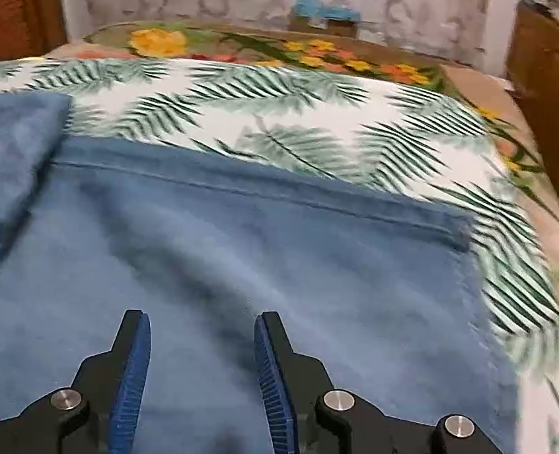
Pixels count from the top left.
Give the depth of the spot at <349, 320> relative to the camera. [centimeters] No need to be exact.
approximately 16 cm
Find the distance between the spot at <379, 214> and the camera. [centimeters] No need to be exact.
approximately 20 cm
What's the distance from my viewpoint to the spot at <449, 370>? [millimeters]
approximately 148 mm
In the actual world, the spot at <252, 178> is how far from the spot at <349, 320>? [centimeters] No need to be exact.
approximately 9 cm
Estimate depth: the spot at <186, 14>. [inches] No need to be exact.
approximately 59 in
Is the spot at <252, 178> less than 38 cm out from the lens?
yes
